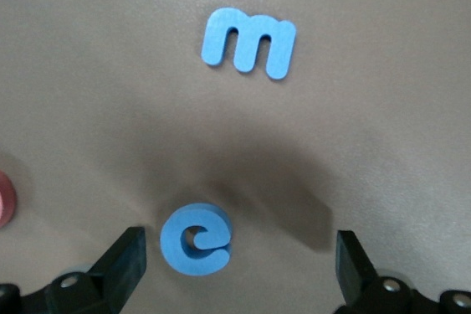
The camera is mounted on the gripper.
Sideways, where's the blue letter at [253, 28] compared to the fingertips? -> 0.7 centimetres right
Based on the wrist camera, what up or down move of the end effector aligns it with the blue letter at [253, 28]? -> 10.3 centimetres up
Give me the depth of the blue letter at [253, 28]. -> 13.3 centimetres
